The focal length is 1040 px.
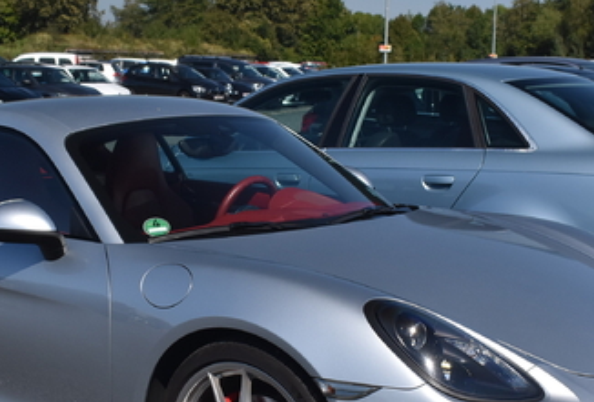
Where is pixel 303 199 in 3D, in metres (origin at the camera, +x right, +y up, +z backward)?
(0.02, 0.01, -3.98)

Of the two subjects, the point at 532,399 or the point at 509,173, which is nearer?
the point at 532,399

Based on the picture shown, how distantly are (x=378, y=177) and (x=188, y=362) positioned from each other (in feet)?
10.4

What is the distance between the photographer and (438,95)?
6217 mm

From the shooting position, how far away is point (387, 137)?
632cm

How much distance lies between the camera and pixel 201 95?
109ft

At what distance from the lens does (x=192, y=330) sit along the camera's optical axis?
3.05 meters

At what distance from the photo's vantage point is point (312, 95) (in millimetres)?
6750

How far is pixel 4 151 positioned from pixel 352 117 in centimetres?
296

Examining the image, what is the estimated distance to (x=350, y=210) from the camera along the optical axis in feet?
13.1

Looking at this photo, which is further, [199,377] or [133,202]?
[133,202]

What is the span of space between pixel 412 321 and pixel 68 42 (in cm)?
7613

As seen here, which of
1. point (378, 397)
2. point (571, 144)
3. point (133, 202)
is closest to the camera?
point (378, 397)

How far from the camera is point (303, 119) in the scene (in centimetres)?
677

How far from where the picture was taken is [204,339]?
10.0ft

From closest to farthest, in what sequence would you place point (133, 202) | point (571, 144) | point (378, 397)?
point (378, 397), point (133, 202), point (571, 144)

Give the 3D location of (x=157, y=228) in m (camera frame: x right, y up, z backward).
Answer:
(-0.47, -0.09, -3.51)

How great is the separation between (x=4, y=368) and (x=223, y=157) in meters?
1.16

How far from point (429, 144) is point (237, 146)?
2.23 meters

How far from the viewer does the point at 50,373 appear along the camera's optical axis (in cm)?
340

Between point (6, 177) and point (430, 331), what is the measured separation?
181 centimetres

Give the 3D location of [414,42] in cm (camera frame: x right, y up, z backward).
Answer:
(841, 1135, -7633)
